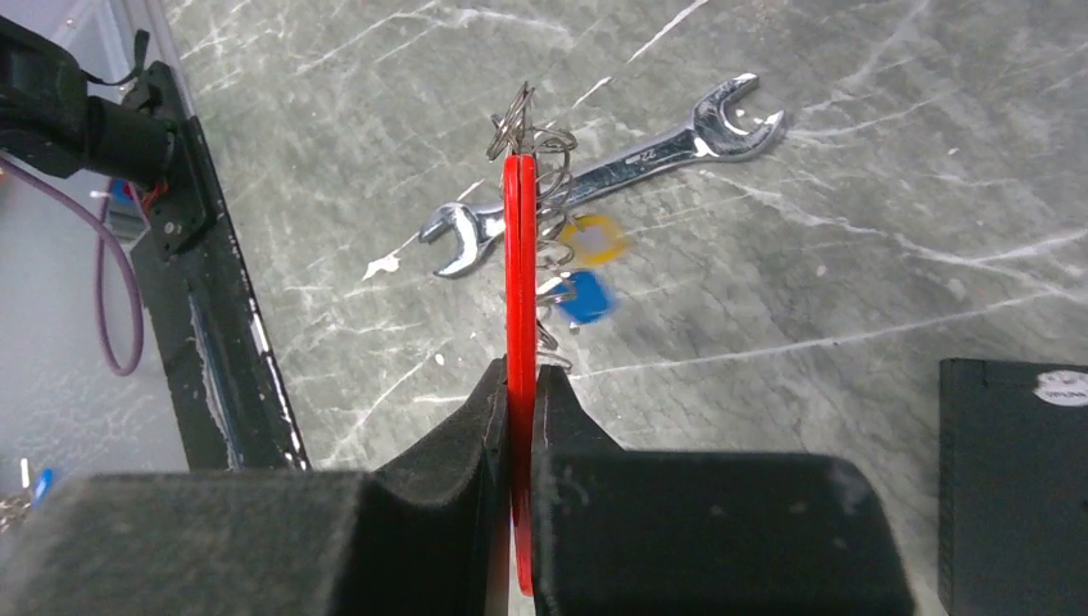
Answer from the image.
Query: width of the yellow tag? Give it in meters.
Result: 0.034
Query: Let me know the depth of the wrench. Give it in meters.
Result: 0.291
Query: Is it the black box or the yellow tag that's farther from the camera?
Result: yellow tag
